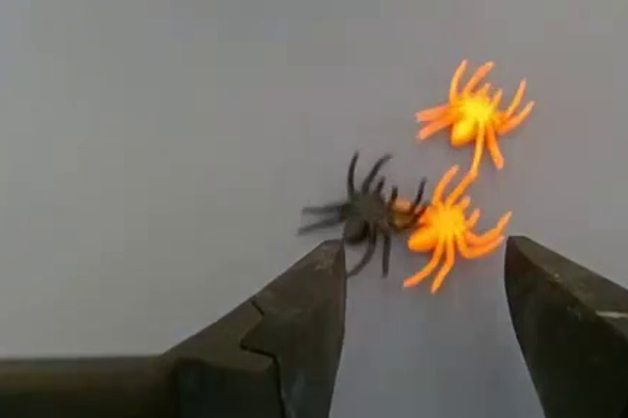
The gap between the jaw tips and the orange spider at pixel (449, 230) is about 0.8 inches.
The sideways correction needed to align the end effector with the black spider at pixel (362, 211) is 0.6 inches left.
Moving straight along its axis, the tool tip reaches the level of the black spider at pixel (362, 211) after 1.0 inches.
